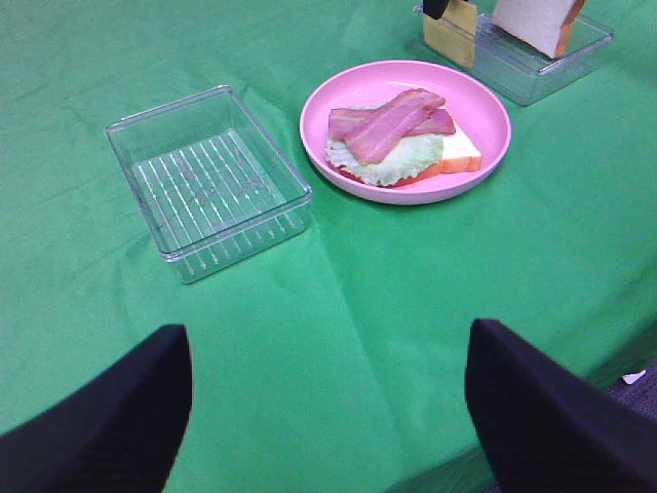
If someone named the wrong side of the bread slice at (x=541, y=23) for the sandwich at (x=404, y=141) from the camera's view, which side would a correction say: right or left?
Left.
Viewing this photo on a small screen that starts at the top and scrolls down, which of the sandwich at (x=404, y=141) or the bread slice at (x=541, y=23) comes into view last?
The sandwich.
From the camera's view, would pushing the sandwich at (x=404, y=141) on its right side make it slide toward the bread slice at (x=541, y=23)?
No.
